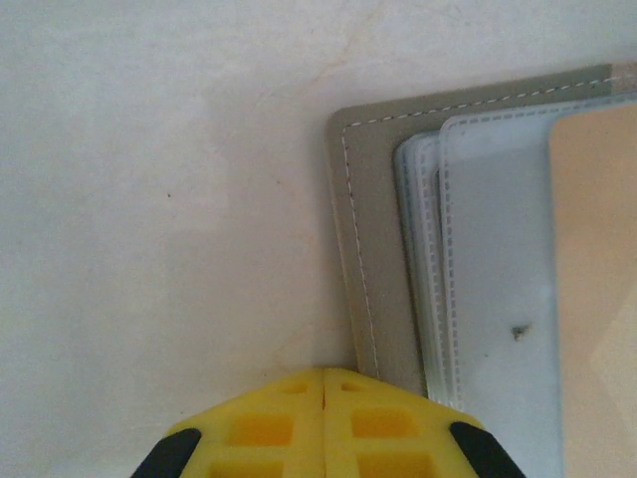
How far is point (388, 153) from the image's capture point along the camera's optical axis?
70 millimetres

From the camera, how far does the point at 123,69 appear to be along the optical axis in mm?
66

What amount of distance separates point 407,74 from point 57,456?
0.109 metres

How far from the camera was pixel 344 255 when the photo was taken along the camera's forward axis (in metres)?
0.075

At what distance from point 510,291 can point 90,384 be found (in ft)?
0.288

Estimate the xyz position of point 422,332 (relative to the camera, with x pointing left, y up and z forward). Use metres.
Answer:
(-0.021, -0.019, 0.078)

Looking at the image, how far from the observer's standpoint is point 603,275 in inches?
3.07

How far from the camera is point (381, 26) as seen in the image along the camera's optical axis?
6.7 cm

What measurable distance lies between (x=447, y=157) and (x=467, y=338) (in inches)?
1.39

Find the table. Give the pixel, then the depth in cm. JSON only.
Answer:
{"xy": [150, 199], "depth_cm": 7.2}

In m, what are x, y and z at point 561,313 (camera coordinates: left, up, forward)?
(-0.049, -0.015, 0.079)

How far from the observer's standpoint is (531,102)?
71 millimetres

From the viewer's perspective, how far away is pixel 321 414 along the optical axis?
0.218ft

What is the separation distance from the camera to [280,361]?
3.29 inches

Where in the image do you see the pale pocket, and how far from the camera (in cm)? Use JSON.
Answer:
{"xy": [498, 250], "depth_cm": 7.3}

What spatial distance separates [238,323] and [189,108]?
4.2cm
